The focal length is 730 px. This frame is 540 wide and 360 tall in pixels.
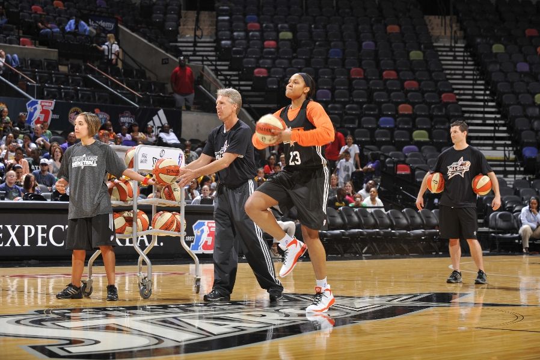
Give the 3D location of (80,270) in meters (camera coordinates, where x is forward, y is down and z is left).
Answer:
(6.31, 0.79, 1.65)

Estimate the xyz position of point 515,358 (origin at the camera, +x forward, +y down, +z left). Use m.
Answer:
(3.51, 0.86, -1.19)

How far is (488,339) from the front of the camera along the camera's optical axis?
13.3ft

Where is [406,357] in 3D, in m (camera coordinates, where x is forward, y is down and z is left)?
(3.54, 0.86, -0.67)

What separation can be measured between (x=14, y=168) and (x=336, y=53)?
1380 centimetres

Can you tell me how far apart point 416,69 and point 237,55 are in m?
5.76

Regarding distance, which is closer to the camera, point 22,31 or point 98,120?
point 98,120

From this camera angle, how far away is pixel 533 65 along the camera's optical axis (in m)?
24.0

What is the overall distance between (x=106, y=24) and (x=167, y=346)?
20.1 metres

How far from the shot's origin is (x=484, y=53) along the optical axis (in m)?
24.5

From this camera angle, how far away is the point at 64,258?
11.1 metres

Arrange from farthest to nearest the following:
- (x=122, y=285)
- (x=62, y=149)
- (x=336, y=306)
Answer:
1. (x=62, y=149)
2. (x=122, y=285)
3. (x=336, y=306)

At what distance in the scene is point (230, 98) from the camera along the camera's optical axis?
20.5 feet

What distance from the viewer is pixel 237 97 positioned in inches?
249

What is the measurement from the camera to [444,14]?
92.2ft

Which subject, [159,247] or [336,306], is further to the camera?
[159,247]

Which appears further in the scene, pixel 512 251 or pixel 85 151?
pixel 512 251

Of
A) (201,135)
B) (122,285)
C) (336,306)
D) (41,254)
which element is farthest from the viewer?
(201,135)

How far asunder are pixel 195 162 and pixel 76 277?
4.71 ft

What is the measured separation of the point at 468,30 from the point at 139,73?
12.3 metres

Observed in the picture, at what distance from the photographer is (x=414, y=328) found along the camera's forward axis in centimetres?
447

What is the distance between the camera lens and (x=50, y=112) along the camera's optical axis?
1611 centimetres

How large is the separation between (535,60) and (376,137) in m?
8.06
